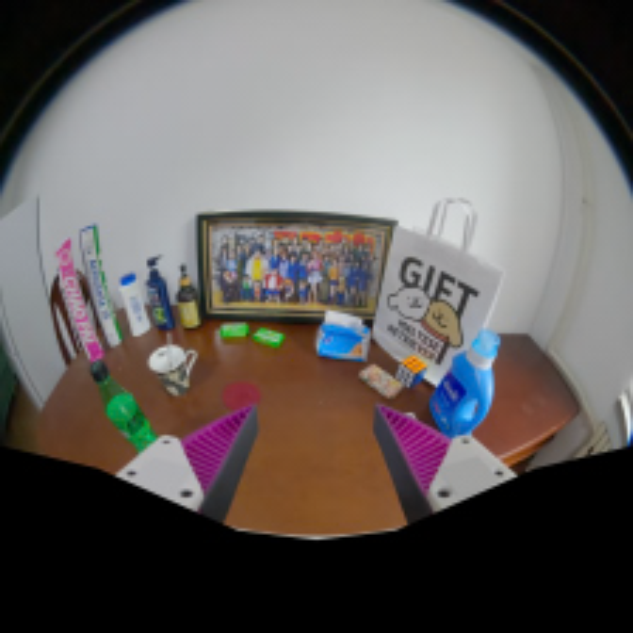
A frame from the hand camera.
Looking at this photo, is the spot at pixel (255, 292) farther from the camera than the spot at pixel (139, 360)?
yes
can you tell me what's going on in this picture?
a robot gripper's two jaws reach toward a brown table holding household stuff like bottles, a mug, tissues, a gift bag and a framed group photo.
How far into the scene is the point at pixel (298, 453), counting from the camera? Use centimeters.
42.2 centimetres
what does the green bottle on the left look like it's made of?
see-through green plastic
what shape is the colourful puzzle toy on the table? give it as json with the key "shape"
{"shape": "cube"}
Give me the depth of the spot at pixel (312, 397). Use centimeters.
55.1 centimetres
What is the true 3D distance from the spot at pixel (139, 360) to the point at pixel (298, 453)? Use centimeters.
52.3 centimetres
